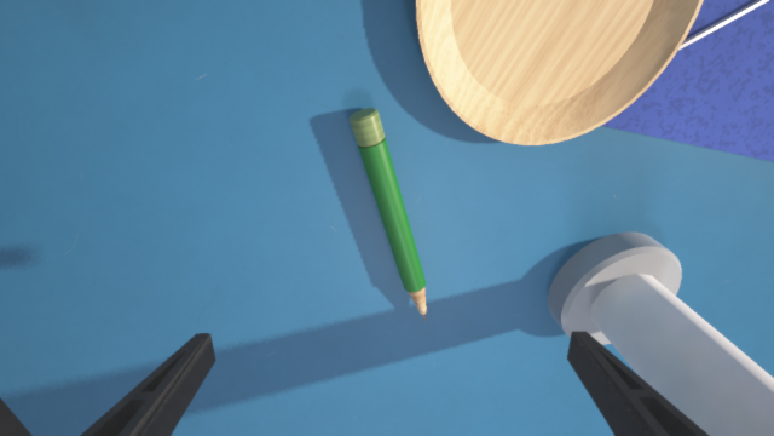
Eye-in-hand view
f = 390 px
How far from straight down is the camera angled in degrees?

32

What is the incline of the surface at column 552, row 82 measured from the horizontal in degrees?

0

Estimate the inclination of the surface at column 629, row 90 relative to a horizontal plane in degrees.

33

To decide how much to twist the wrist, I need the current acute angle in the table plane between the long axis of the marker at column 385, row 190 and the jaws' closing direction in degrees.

76

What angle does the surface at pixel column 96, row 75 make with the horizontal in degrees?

0

